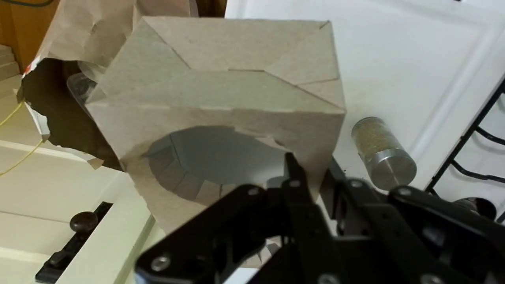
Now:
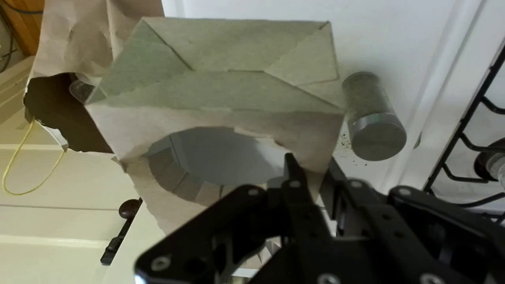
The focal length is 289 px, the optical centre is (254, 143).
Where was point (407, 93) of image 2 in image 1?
[402, 143]
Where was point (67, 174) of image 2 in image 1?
[9, 174]
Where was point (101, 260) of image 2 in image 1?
[37, 276]
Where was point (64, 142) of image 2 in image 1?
[46, 132]
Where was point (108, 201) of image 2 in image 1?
[55, 210]
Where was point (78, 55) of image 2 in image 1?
[98, 49]
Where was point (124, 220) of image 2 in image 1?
[72, 233]
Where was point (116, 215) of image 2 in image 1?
[65, 227]
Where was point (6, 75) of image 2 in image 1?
out of view
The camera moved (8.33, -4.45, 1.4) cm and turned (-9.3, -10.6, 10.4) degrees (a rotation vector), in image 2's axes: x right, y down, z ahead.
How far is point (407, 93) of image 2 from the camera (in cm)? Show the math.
Same point in image 1: (402, 143)
Lens distortion: small
Without the rotation = (402, 143) rotated by (9.3, 10.6, -10.4) degrees = (474, 56)
Shift in x = 474 − 407 = 67 px
Pixels from centre = 474 − 254 = 220 px
Depth = (focal length × move right − pixels from centre × move ahead) / shift = (289 × 8.33 − 220 × 1.4) / 67 = (2407.37 − 308) / 67 = 2099.37 / 67 = 31.3 cm
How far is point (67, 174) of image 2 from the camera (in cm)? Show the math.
Same point in image 1: (9, 174)
Lens distortion: small
Without the rotation = (9, 174) rotated by (9.3, 10.6, -10.4) degrees = (96, 160)
Shift in x = 96 − 67 = 29 px
Pixels from centre = 96 − 254 = -158 px
Depth = (focal length × move right − pixels from centre × move ahead) / shift = (289 × 8.33 − (-158) × 1.4) / 29 = (2407.37 − (-221.2)) / 29 = 2628.57 / 29 = 90.6 cm
